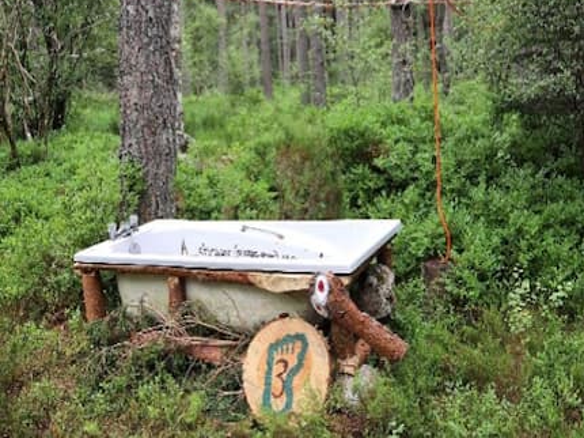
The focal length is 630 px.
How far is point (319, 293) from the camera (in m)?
3.037
